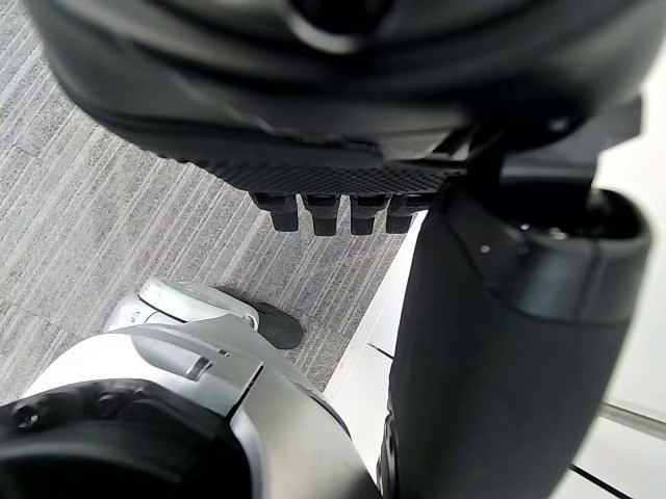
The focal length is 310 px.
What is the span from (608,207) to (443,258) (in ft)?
0.087

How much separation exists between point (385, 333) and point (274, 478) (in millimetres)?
442

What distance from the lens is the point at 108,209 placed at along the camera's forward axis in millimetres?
548

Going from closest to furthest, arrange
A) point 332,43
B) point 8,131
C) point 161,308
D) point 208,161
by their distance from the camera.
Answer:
point 332,43
point 208,161
point 161,308
point 8,131

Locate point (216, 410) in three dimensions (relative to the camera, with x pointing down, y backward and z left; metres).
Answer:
(0.045, -0.097, 0.040)

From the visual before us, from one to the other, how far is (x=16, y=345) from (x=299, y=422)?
2.384 ft

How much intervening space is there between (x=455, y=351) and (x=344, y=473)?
0.197 feet

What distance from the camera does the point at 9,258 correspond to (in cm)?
52.8

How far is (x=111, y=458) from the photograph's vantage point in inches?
2.88

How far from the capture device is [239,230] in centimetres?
57.7

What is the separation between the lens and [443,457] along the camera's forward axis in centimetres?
6.1

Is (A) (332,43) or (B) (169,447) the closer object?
(A) (332,43)

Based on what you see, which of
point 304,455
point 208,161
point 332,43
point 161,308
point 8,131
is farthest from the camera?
point 8,131

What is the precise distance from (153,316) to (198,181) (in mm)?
344

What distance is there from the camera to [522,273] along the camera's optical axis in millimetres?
46

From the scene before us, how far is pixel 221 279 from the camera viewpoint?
1.868 feet

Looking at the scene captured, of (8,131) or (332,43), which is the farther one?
(8,131)

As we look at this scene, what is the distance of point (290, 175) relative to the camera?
7.1cm

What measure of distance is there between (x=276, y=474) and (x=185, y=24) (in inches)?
3.67

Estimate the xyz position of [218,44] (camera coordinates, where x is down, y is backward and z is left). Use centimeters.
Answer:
(-2.9, -4.0, 1.7)

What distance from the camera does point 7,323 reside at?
0.532 m

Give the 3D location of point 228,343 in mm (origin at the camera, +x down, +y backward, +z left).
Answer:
(39, -156, 59)

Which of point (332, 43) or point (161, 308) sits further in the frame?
point (161, 308)
